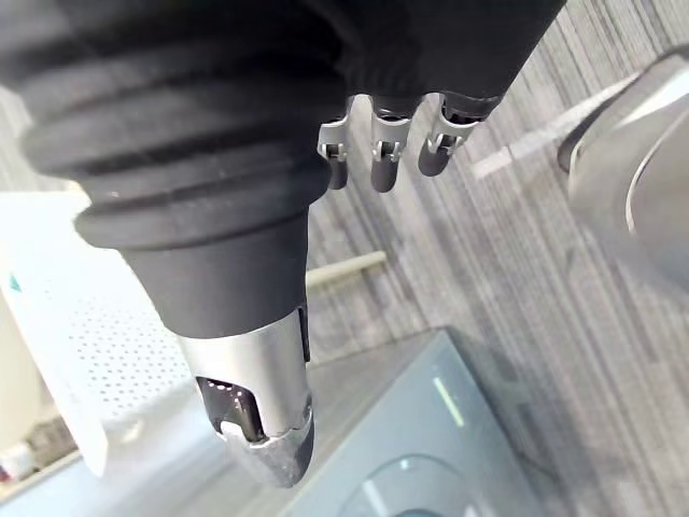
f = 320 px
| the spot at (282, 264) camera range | 6.3 centimeters |
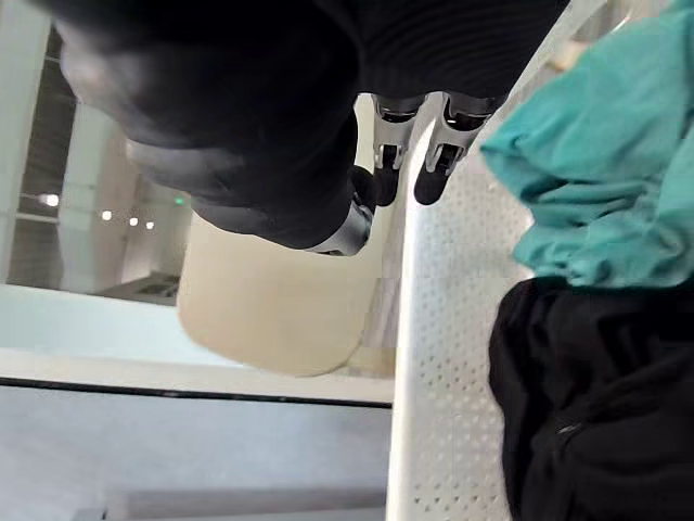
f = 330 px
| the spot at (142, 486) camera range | 35.9 centimeters |
